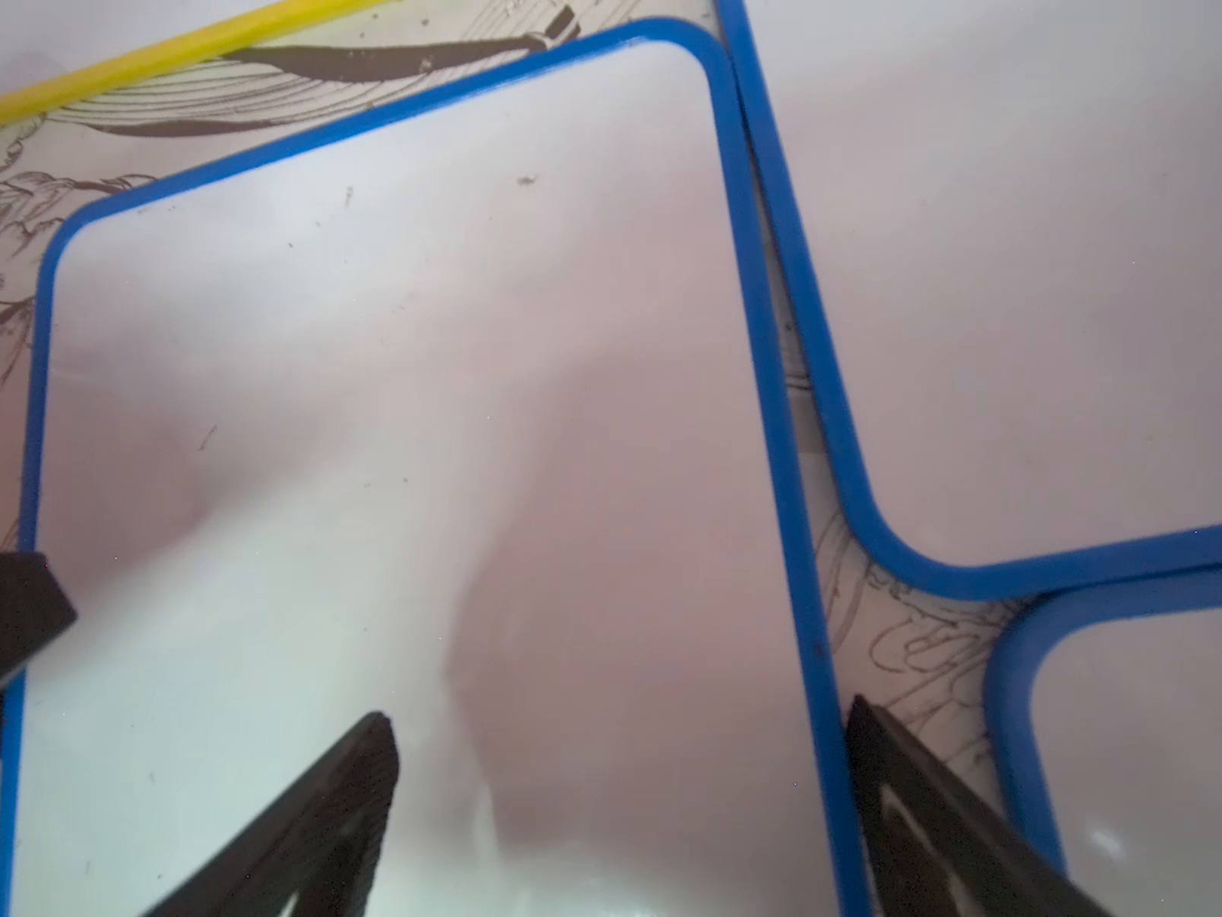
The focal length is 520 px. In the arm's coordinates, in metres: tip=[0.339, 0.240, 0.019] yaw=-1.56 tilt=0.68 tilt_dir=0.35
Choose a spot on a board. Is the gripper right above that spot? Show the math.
Board: at (1176, 692)
Spot straight below the gripper: (639, 721)
Offset right in the image ~ 0.094 m
Offset up in the image ~ 0.011 m
Image right, in the arm's axes = (cos(yaw), sin(yaw)) = (cos(-1.56), sin(-1.56)) = (0.011, -1.000)
Image up, in the arm's axes = (-sin(yaw), cos(yaw)) = (1.000, 0.011)
Move = offset right * image right + offset up * image up = 0.094 * (0.011, -1.000) + 0.011 * (1.000, 0.011) = (0.012, -0.094) m
Target = tip + move = (0.339, 0.240) + (0.012, -0.094) = (0.351, 0.146) m
Length of the move = sqrt(0.012**2 + (-0.094)**2) = 0.095 m
Lined up (within 0.02 m)? 0.095 >= 0.02, so no
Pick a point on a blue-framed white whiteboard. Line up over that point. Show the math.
Blue-framed white whiteboard: at (646, 33)
Spot straight below the gripper: (639, 721)
Offset right in the image ~ 0.003 m
Offset up in the image ~ 0.152 m
Image right, in the arm's axes = (cos(yaw), sin(yaw)) = (cos(-1.56), sin(-1.56)) = (0.011, -1.000)
Image up, in the arm's axes = (-sin(yaw), cos(yaw)) = (1.000, 0.011)
Move = offset right * image right + offset up * image up = 0.003 * (0.011, -1.000) + 0.152 * (1.000, 0.011) = (0.152, -0.001) m
Target = tip + move = (0.339, 0.240) + (0.152, -0.001) = (0.491, 0.239) m
Length of the move = sqrt(0.152**2 + (-0.001)**2) = 0.152 m
Lined up before moving (within 0.02 m)? 0.152 >= 0.02, so no
